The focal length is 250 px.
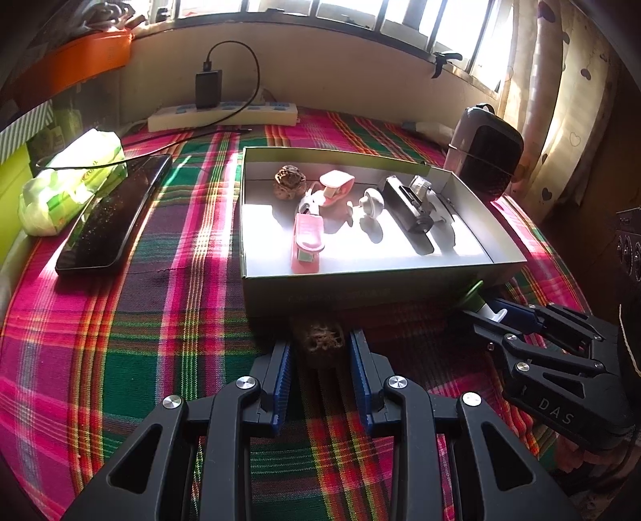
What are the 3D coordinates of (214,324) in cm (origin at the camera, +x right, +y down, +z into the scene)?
(-5.9, 2.9, 12.6)

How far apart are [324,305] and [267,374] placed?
59 millimetres

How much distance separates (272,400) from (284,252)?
0.109 meters

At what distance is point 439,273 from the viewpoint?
138 millimetres

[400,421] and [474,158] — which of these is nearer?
[400,421]

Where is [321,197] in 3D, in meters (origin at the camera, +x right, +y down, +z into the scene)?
(0.001, -0.063, 0.202)

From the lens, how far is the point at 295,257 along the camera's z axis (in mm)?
151

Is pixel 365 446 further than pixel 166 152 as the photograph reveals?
No

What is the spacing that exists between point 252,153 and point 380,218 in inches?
5.07

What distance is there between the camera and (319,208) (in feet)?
0.672

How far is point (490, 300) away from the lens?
0.152 metres

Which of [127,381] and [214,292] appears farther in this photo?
[214,292]

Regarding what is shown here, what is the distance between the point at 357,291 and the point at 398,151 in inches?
13.41

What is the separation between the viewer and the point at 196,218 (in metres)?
0.177

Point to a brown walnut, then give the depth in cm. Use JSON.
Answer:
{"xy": [318, 341], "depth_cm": 11.1}

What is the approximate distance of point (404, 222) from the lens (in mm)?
206

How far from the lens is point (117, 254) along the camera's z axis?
12.8 cm

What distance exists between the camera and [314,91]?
419mm
